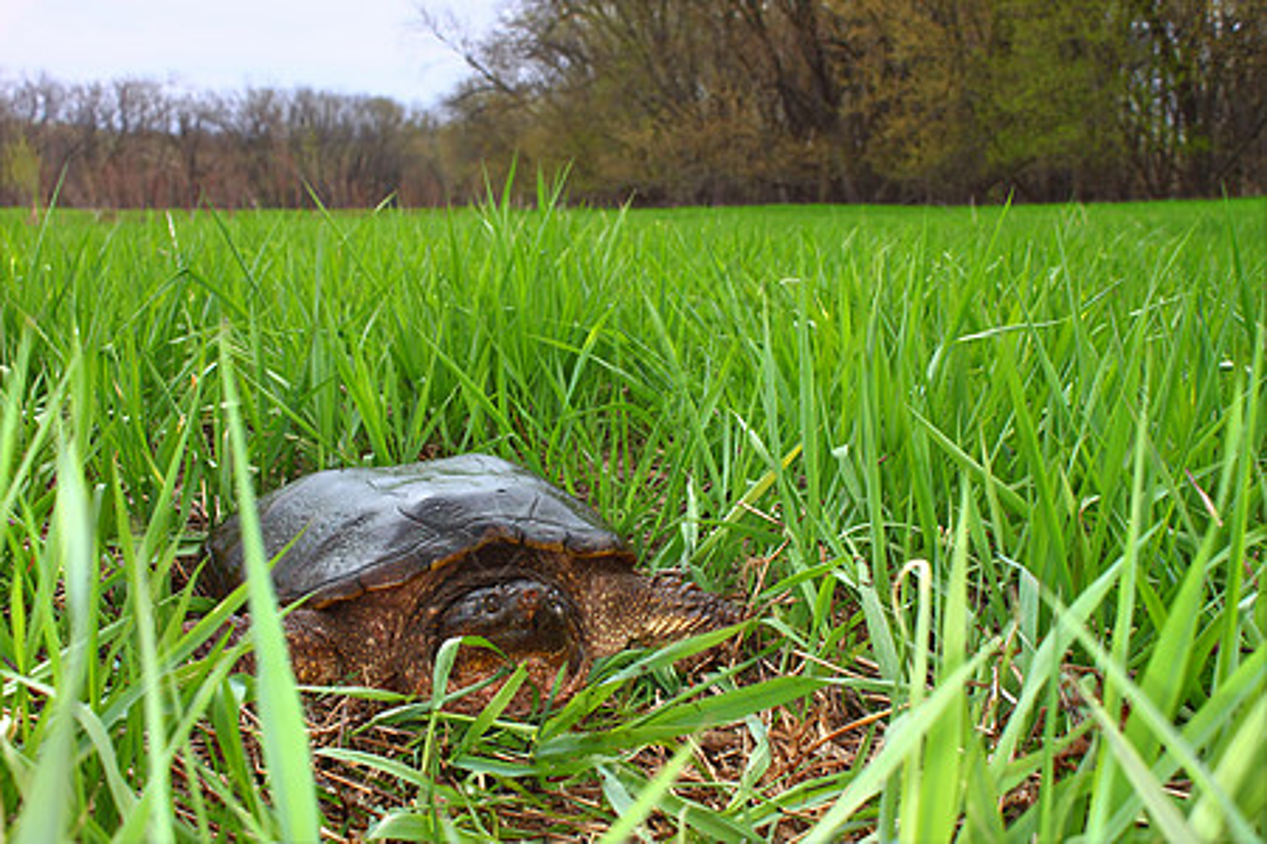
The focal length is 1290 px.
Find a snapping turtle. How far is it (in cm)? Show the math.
Position in the image: (457, 578)
Edges: (209, 550), (739, 611)
Span in pixels = sqrt((739 - 209)**2 + (611 - 550)**2) = 533 px
Real span ~ 36.0 cm
Distance = focal length * real span / span in pixels = 1290 * 36.0 / 533 = 87.1 cm
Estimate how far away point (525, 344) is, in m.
1.165
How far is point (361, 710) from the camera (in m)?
0.818
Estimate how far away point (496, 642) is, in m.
0.838
